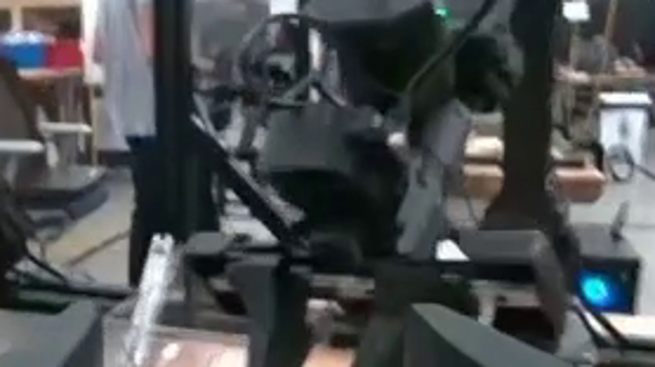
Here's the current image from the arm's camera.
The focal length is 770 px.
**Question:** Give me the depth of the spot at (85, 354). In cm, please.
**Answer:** 9.0 cm

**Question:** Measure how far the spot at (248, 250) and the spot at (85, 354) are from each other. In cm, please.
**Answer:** 30.1 cm

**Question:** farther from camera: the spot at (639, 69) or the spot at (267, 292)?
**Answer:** The spot at (639, 69)

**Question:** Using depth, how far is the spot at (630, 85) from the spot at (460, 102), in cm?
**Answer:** 561.6 cm

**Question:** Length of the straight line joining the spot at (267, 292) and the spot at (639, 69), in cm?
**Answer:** 571.2 cm

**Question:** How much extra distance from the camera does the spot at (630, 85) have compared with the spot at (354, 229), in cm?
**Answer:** 527.4 cm

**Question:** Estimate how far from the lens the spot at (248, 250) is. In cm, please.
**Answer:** 39.0 cm

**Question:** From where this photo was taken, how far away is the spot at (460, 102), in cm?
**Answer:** 41.6 cm

